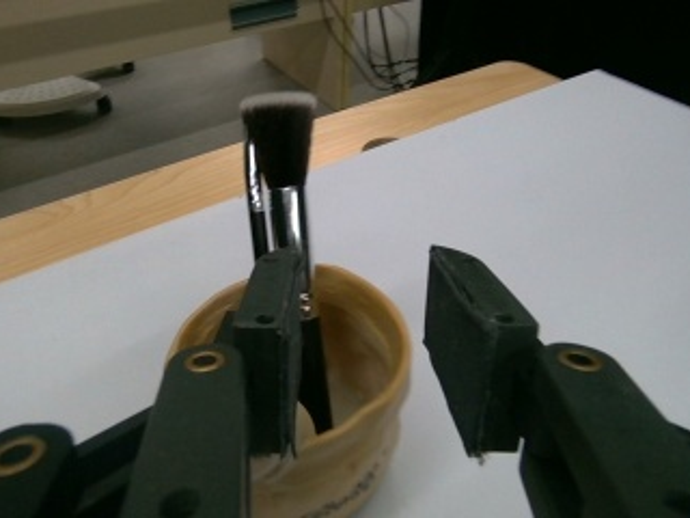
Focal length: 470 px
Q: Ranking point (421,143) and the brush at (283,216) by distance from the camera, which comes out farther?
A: Point (421,143)
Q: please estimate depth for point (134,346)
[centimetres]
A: 23.3 cm
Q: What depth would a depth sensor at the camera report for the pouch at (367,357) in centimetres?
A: 17.8 cm
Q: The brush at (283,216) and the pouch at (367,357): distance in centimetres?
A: 6.3 cm
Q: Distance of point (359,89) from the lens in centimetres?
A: 165.6 cm
